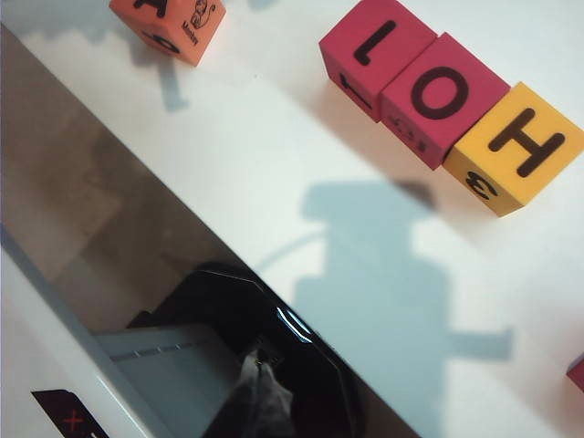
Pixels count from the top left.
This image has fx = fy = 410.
### How wide does the crimson block at pixel (447, 88) measure, in cm? Return JSON.
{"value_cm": 6.5}

### Estimate the camera's range to the crimson block at pixel (447, 88). Answer in cm. Return JSON.
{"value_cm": 23.5}

